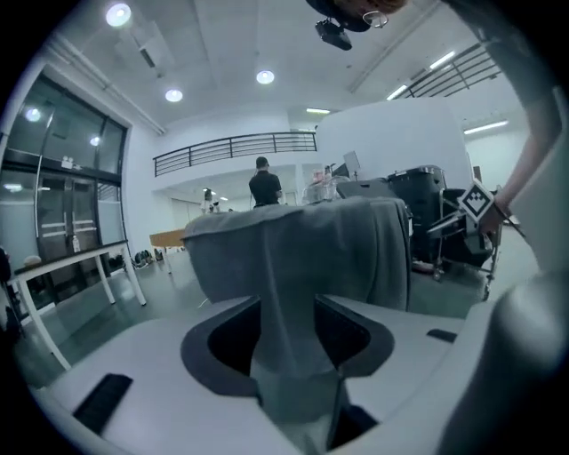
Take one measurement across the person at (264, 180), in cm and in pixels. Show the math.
Real size ≈ 41.1 cm
Edge pixels: (249, 185), (278, 177)
Size in the image = √((278 - 249)² + (185 - 177)²) = 30 px
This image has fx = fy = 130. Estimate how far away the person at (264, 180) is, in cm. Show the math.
Depth = focal length · real size / size in the image = 130 · 41.1 / 30 = 178.1 cm
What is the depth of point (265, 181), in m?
1.775
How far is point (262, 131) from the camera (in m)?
4.120
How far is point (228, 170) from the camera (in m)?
3.943
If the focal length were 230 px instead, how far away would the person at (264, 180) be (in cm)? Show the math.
Depth = focal length · real size / size in the image = 230 · 41.1 / 30 = 315.1 cm
